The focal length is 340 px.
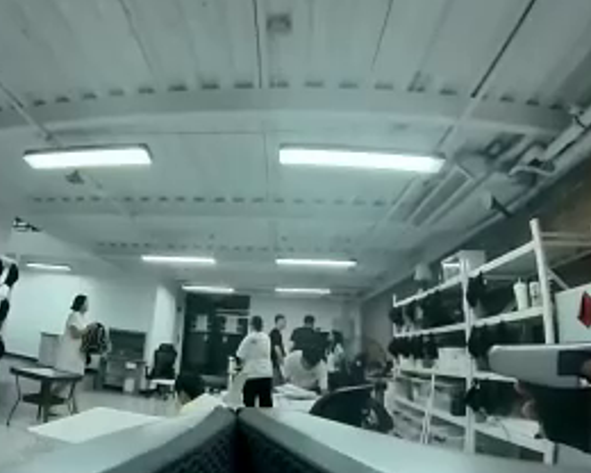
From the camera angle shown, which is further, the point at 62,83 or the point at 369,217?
the point at 369,217

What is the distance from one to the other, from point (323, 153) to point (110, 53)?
5.273ft

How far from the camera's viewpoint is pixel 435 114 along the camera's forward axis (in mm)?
2325

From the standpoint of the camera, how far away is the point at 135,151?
2.357 metres

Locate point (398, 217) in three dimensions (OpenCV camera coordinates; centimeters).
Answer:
(126.3, -23.6, 424.5)

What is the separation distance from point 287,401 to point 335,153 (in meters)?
1.906

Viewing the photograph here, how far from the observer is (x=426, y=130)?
2785 mm

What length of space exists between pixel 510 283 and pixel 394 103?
2044 mm

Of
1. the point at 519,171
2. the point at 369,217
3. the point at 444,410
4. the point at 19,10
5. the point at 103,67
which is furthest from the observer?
the point at 369,217

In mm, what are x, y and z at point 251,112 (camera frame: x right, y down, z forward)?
(-283, -848, 2272)

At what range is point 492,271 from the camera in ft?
9.402

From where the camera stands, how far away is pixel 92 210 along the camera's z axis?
4.011 meters

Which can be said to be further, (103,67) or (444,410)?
(444,410)

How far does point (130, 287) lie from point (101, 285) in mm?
497

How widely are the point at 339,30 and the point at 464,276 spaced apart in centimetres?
233.8

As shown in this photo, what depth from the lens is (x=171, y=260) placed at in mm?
4897

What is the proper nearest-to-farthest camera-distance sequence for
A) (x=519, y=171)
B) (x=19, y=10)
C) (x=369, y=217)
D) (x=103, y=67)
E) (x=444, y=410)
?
(x=19, y=10) < (x=103, y=67) < (x=519, y=171) < (x=444, y=410) < (x=369, y=217)

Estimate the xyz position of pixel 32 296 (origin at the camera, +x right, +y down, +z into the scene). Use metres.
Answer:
(-4.193, 0.978, 4.501)

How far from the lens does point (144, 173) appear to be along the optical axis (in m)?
3.455

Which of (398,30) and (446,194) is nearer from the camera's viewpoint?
(398,30)

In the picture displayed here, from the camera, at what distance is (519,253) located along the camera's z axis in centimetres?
240.8

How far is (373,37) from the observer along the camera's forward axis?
75.67 inches

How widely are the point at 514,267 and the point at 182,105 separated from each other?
2927 millimetres
